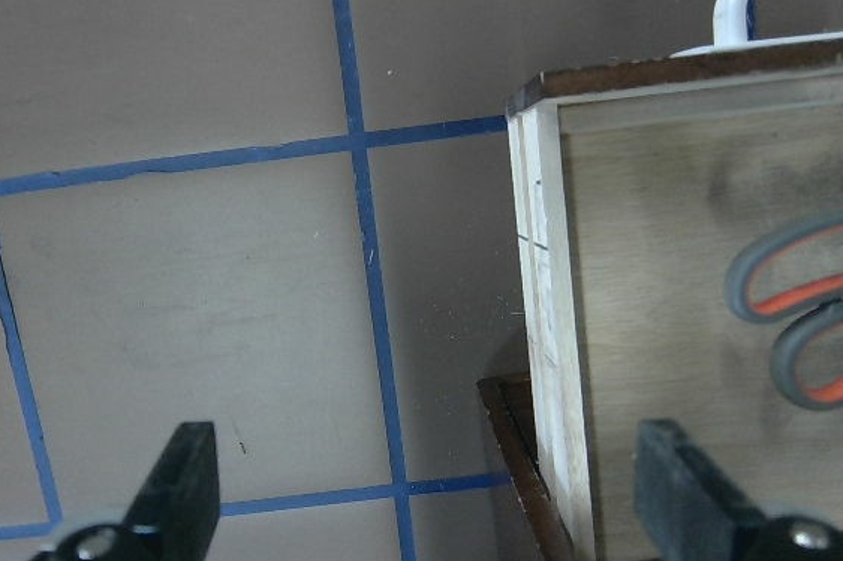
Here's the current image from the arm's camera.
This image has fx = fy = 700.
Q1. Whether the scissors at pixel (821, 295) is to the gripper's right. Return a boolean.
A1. true

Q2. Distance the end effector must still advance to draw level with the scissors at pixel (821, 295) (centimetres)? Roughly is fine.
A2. Something like 17 centimetres.

